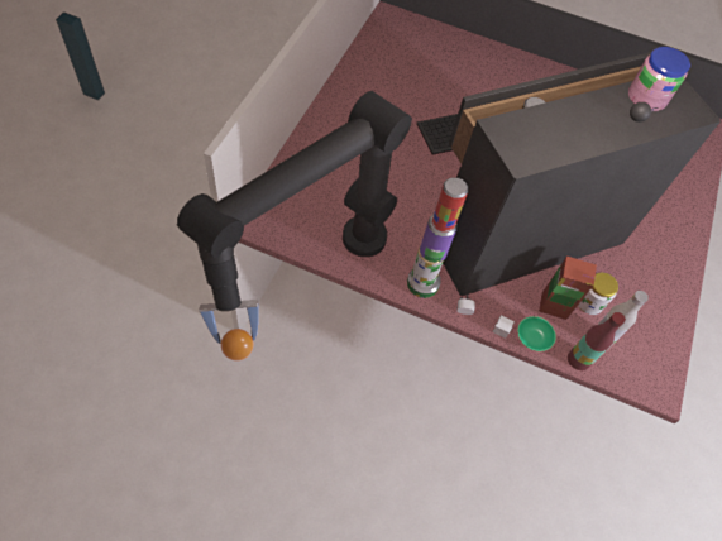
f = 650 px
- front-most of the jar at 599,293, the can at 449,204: The can.
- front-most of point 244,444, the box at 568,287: The box at 568,287.
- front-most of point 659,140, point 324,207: Point 659,140.
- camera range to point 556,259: 1.7 m.
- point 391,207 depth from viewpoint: 1.6 m.
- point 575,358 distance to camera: 1.6 m.
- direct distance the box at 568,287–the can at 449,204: 0.4 m.
